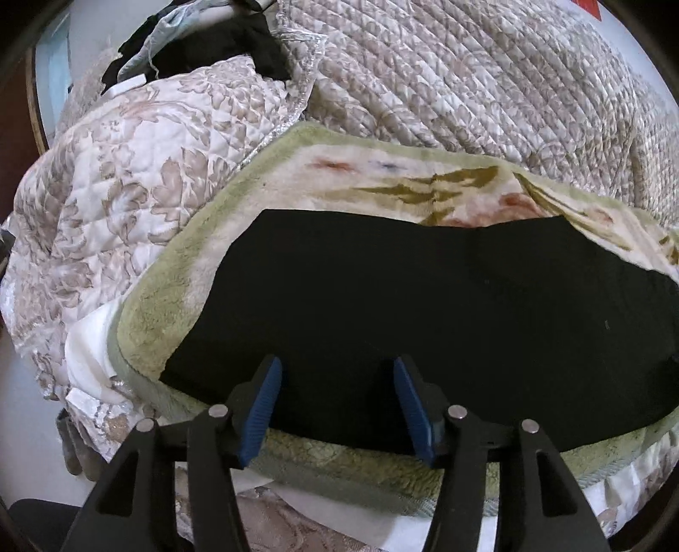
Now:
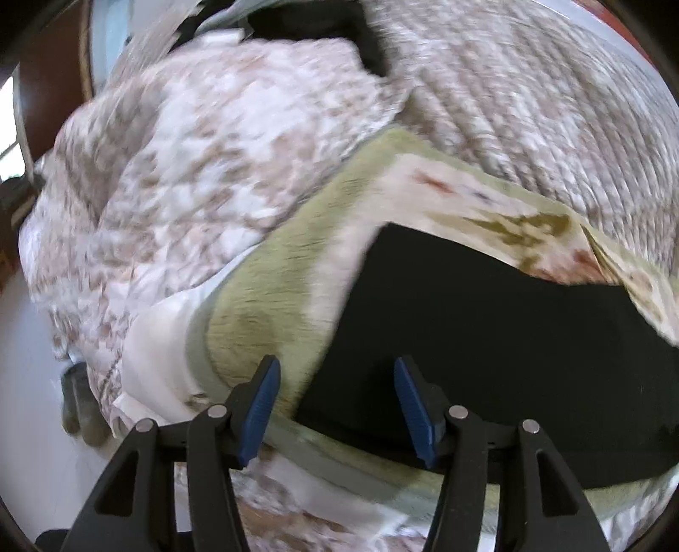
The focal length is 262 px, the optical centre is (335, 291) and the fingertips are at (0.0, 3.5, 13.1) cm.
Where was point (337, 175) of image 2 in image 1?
[231, 181]
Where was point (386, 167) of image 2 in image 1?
[280, 162]
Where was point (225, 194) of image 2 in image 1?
[132, 219]
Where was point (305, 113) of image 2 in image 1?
[191, 135]
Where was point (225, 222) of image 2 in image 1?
[136, 242]
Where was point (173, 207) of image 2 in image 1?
[97, 238]
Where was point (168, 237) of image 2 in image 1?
[99, 264]
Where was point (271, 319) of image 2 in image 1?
[158, 309]
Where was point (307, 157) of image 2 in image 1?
[201, 172]
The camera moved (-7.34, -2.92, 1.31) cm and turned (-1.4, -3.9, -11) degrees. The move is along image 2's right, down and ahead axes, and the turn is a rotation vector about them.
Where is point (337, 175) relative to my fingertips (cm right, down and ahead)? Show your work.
In image 1: (231, 181)
Lens distortion: too large to triangulate
Depth ~ 24.0 cm
Right of the camera ~ 0.2 cm
Down from the camera ~ -11.5 cm
From the fingertips = (right, down, depth) - fingertips = (0.2, -11.5, 24.0) - (0.0, 3.5, 13.1) = (0.2, -15.0, 10.9) cm
Between the fingers? no
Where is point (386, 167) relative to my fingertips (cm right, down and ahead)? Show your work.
In image 1: (280, 162)
Lens distortion: too large to triangulate
Depth ~ 27.2 cm
Right of the camera ~ 5.8 cm
Down from the camera ~ -14.2 cm
From the fingertips = (right, down, depth) - fingertips = (5.8, -14.2, 27.2) - (0.0, 3.5, 13.1) = (5.8, -17.7, 14.1) cm
Between the fingers? no
